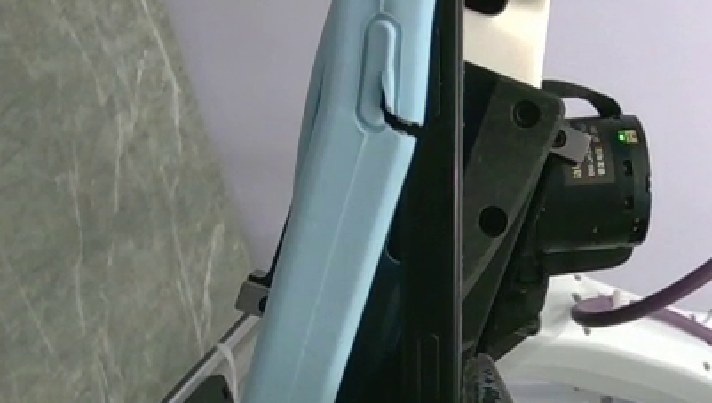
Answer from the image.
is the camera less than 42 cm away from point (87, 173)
nope
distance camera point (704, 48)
about 68.6 cm
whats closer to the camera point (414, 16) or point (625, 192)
point (414, 16)
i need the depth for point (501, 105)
about 21.1 cm
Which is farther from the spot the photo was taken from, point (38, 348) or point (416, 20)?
point (38, 348)
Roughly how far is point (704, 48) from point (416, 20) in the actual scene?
about 68.3 cm
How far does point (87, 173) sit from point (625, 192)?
about 40.2 cm
